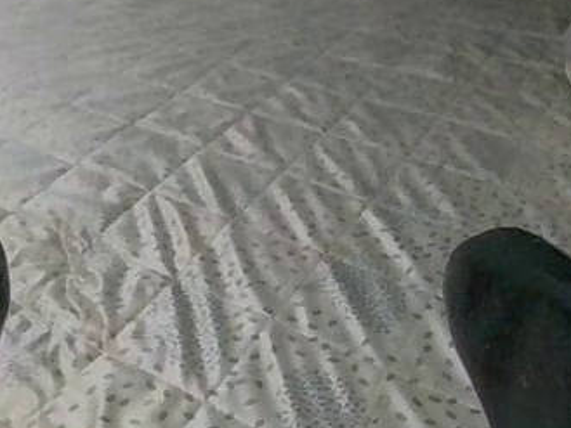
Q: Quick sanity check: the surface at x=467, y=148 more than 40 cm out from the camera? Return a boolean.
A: true
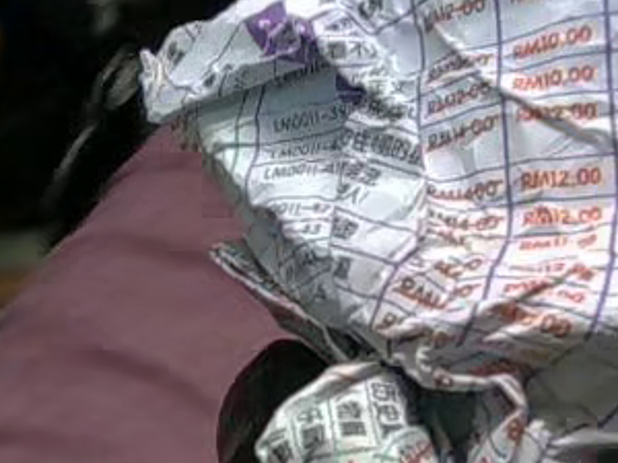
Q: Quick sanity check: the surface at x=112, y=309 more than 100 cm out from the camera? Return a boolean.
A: false
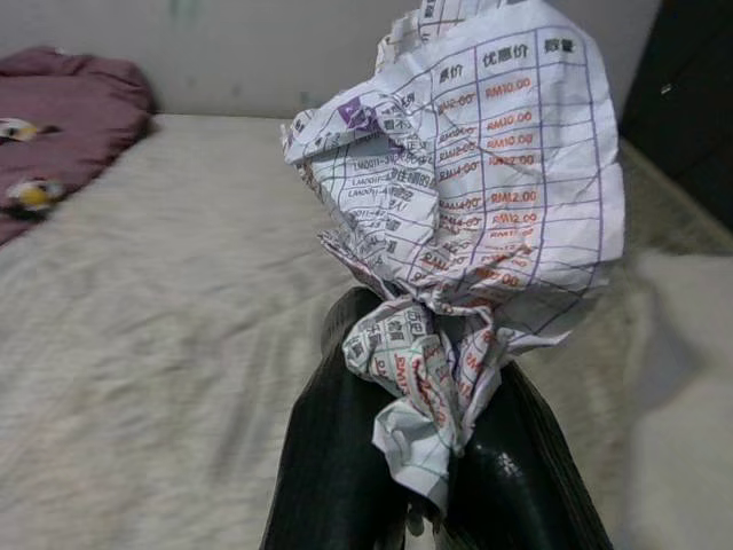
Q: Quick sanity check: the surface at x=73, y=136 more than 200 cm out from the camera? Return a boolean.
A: false
